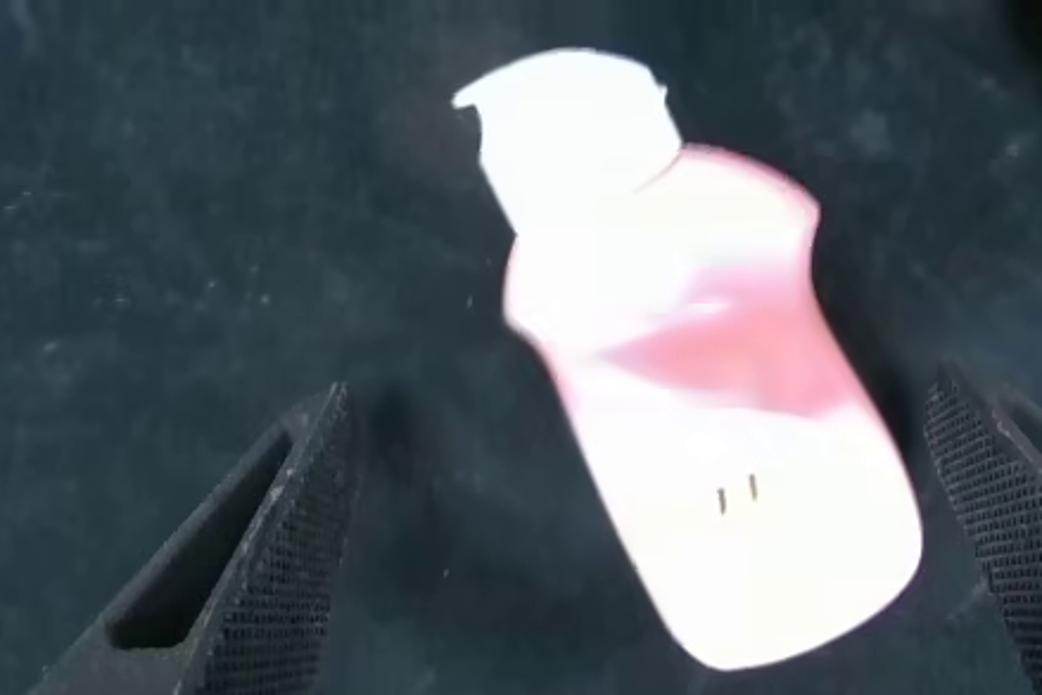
Let's figure out how wide the pink bottle near (701, 449) is.
[A] 0.030 metres [B] 0.044 metres [C] 0.063 metres
B
